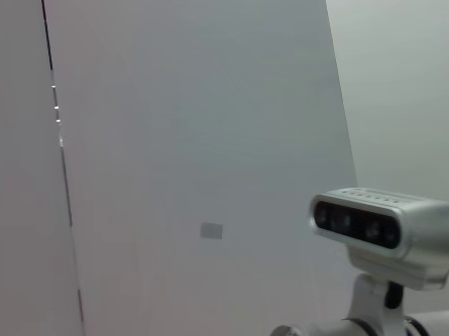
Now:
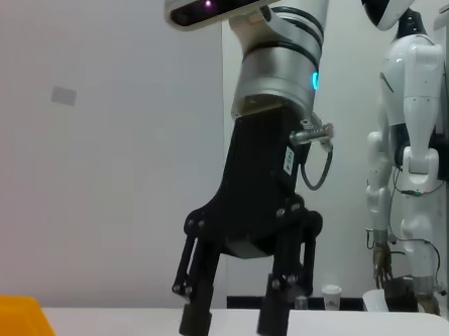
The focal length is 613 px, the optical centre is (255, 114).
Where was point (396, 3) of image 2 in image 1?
out of view
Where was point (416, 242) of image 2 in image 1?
out of view
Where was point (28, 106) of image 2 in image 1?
[181, 244]
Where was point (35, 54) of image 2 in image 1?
[182, 195]
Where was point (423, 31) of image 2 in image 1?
out of view
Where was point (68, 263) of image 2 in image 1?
out of view
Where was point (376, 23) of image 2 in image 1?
out of view
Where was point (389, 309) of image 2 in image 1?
out of view
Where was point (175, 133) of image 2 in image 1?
[320, 255]
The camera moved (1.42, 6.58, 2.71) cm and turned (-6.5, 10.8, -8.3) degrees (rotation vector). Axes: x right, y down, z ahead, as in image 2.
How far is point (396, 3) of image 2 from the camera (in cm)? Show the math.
Same point in image 1: out of view, so can't triangulate
Estimated depth: about 200.0 cm
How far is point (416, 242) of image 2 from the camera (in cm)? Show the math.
Same point in image 1: out of view, so can't triangulate
Estimated depth: about 175.9 cm
